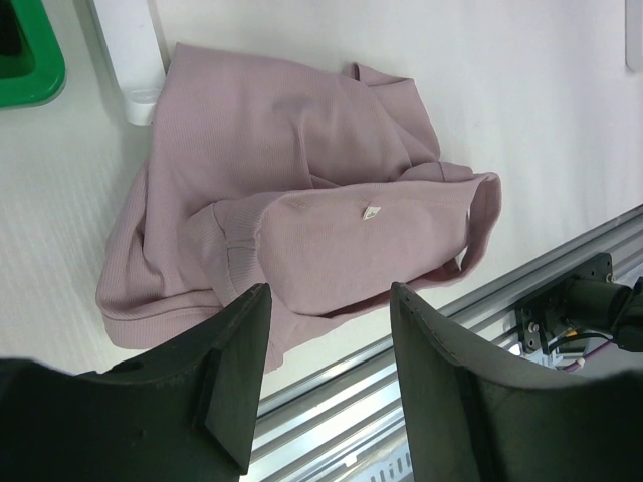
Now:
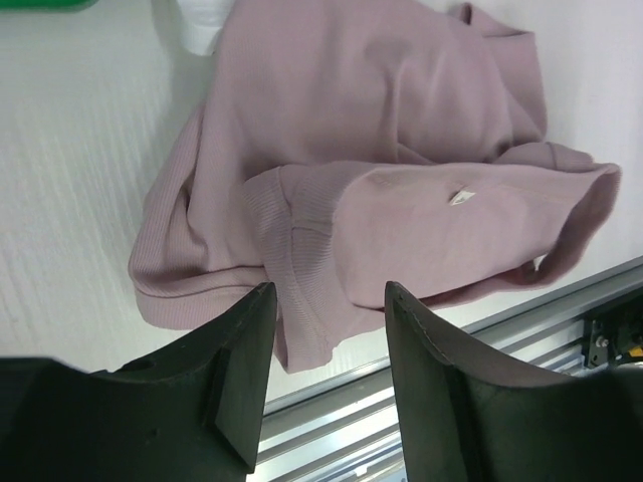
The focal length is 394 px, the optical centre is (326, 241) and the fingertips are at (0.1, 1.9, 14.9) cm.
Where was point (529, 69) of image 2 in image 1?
[414, 107]
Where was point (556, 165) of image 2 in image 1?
[444, 177]
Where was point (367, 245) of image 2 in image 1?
[298, 260]
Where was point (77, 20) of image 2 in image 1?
[42, 109]
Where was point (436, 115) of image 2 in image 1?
[340, 150]
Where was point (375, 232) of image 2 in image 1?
[302, 248]
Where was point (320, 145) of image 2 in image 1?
[246, 183]
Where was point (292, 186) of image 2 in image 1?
[223, 216]
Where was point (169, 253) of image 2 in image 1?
[130, 284]
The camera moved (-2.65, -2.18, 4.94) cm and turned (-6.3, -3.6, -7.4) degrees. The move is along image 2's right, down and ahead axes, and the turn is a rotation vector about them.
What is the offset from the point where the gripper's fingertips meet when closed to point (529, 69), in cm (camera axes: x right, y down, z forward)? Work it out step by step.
In image 1: (414, 107)
Lens distortion: small
With the camera's turn undone = (414, 107) rotated by (6.3, 3.6, 7.4) degrees = (465, 69)
Disparity in x = 465 - 529 = -64 px
Pixels from centre = 465 - 326 = 139 px
Depth = (focal length * move right - pixels from centre * move ahead) / disparity = (394 * (-2.65) - 139 * 4.94) / (-64) = (-1044.1 - 686.66) / (-64) = -1730.76 / (-64) = 27.0 cm
Right of the camera: about 14.1 cm
Down from the camera: about -12.0 cm
From the fingertips = (right, down, depth) - fingertips = (14.1, -12.0, 27.0) - (0.1, 1.9, 14.9) = (14.0, -13.9, 12.1) cm
Between the fingers? no
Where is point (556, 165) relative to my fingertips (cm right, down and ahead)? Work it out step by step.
In image 1: (444, 177)
Lens distortion: small
With the camera's turn undone = (444, 177) rotated by (6.3, 3.6, 7.4) degrees = (485, 148)
Disparity in x = 485 - 556 = -71 px
Pixels from centre = 485 - 326 = 159 px
Depth = (focal length * move right - pixels from centre * move ahead) / disparity = (394 * (-2.65) - 159 * 4.94) / (-71) = (-1044.1 - 785.46) / (-71) = -1829.56 / (-71) = 25.8 cm
Right of the camera: about 15.2 cm
Down from the camera: about -5.0 cm
From the fingertips = (right, down, depth) - fingertips = (15.2, -5.0, 25.8) - (0.1, 1.9, 14.9) = (15.1, -6.9, 10.9) cm
Between the fingers? no
